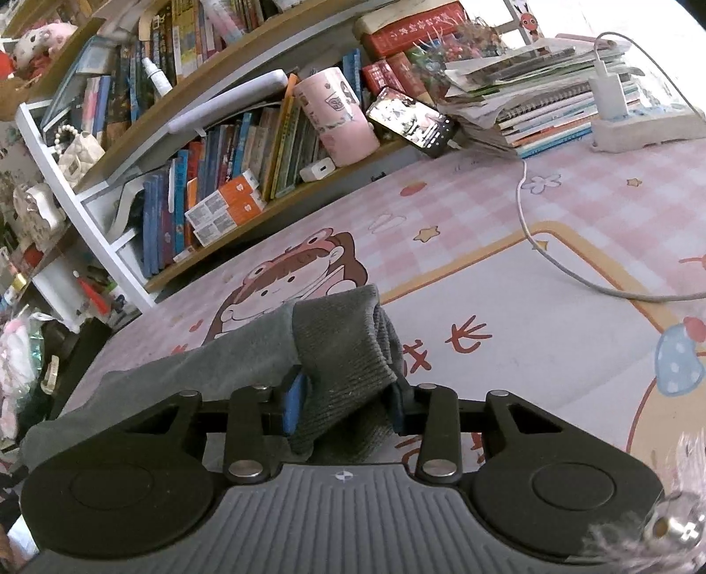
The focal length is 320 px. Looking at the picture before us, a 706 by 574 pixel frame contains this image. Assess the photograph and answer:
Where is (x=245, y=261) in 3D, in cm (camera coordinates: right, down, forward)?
(-15.6, -5.2, 52.4)

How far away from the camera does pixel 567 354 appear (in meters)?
0.130

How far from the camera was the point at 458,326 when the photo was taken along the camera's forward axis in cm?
18.5

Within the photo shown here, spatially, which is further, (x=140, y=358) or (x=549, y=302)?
(x=140, y=358)

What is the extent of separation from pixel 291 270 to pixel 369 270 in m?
0.127

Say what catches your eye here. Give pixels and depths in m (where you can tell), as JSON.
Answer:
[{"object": "phone", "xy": [410, 121], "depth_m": 0.482}, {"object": "white charger cable", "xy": [551, 259]}, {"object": "pink cup", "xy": [337, 117], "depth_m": 0.471}]

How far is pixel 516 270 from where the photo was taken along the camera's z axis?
19.4 cm

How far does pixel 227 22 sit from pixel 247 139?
0.789ft

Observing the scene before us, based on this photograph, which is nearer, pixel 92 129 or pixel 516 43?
pixel 516 43

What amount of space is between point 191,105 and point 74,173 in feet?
0.974

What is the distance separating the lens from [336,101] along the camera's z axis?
1.510 feet

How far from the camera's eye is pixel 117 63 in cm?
43.5

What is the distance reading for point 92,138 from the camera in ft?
1.628

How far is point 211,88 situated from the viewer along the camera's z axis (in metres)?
0.529

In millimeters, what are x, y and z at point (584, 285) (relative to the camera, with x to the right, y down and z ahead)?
(140, -4, 152)

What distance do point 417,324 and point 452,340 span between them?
0.032 meters

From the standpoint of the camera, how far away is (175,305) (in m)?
0.551

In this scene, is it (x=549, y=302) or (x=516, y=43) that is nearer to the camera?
(x=549, y=302)
